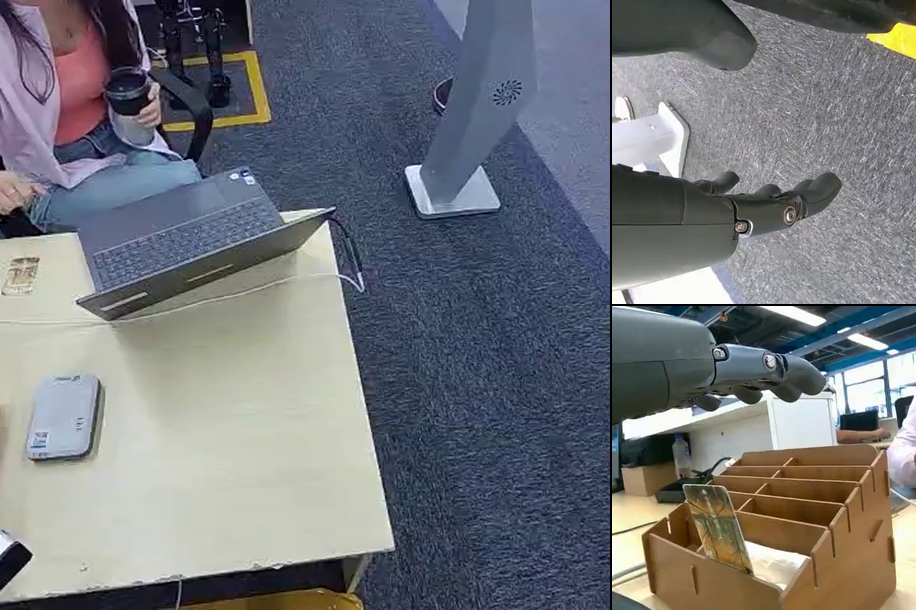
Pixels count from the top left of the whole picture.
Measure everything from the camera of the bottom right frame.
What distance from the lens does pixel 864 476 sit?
0.678 feet

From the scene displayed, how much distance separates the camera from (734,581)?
0.174 metres

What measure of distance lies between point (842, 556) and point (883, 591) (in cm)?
8.1

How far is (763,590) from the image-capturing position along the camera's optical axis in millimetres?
154

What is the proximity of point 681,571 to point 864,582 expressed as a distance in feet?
0.482

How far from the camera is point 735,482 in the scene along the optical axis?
29.1 cm

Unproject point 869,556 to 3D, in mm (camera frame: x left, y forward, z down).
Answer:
(-80, 208, 75)

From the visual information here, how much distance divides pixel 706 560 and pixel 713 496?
0.058m

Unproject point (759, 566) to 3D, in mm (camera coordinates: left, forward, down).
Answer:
(3, 187, 75)

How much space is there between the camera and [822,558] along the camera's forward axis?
0.164 metres

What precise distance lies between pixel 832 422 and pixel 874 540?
16.24 inches

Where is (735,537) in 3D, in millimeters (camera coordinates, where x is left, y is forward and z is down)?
(18, 168, 49)

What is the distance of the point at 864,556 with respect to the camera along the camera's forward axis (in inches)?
7.97

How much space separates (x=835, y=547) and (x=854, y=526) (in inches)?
1.04

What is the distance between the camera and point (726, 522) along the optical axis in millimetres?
168

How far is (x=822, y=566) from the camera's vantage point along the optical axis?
164 millimetres

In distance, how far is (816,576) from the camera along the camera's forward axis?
16.0cm
